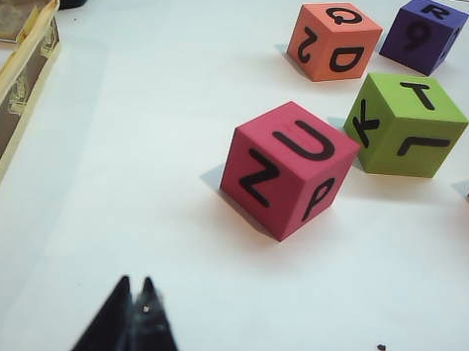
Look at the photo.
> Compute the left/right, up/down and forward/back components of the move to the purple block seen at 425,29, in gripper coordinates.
231 millimetres right / 52 millimetres down / 336 millimetres forward
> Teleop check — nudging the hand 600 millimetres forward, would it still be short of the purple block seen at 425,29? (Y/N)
N
